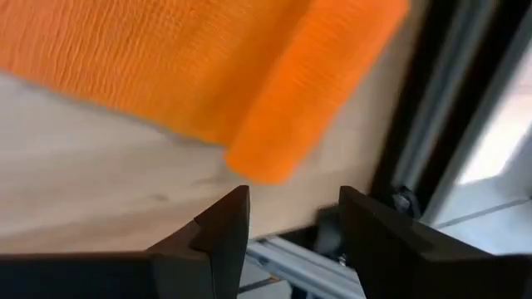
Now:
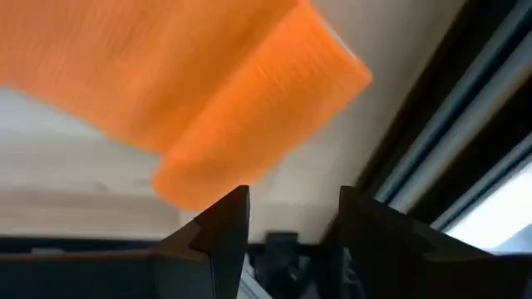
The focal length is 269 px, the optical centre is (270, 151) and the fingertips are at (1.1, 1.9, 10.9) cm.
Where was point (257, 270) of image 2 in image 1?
[313, 250]
